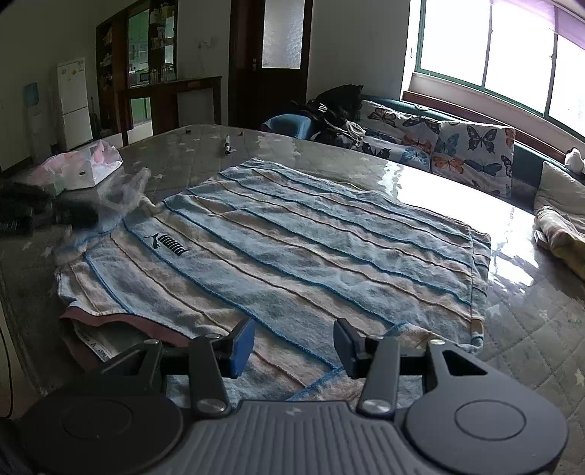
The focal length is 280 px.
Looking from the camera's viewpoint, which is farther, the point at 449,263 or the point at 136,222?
the point at 136,222

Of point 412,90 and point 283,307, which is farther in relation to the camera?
point 412,90

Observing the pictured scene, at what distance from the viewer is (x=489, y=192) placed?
1532mm

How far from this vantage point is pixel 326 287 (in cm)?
26.1

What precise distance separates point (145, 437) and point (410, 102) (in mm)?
2426

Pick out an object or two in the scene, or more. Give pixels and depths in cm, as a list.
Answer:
- worktop (528, 327): 22.1 cm

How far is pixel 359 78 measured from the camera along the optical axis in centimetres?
201.6

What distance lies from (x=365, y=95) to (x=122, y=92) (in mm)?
2780

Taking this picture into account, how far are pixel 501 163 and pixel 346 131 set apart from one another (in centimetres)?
110.2

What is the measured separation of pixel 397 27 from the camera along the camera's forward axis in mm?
1644

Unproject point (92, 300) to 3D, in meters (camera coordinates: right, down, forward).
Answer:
(-0.198, 0.058, 0.222)

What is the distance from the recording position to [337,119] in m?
1.702

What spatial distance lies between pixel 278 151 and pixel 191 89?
2608 mm

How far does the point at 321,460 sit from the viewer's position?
0.131 feet

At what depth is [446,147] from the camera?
5.471 feet

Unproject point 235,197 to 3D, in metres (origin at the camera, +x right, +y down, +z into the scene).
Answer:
(-0.087, -0.062, 0.421)

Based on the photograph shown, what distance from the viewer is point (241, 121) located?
2.938m

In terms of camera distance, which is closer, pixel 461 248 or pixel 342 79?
pixel 461 248
